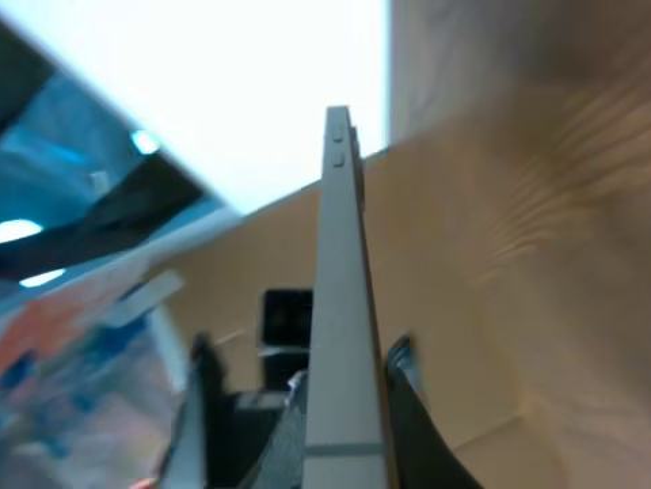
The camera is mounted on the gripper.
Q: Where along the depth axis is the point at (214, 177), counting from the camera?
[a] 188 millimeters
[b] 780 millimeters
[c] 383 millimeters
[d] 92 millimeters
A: b
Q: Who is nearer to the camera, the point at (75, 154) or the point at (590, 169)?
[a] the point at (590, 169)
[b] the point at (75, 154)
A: a
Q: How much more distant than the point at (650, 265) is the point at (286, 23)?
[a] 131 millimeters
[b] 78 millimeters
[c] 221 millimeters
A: c
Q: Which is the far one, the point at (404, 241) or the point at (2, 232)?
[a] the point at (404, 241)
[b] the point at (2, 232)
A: a
